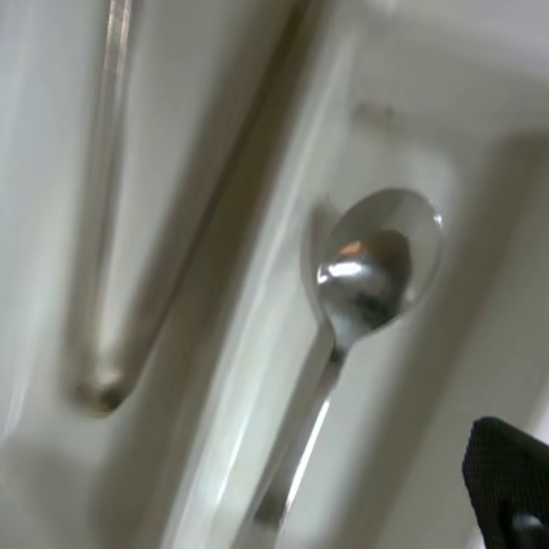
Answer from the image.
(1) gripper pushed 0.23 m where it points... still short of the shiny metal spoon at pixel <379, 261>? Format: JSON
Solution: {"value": false}
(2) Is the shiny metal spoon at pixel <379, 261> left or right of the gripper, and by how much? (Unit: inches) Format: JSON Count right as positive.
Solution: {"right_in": 2.4}
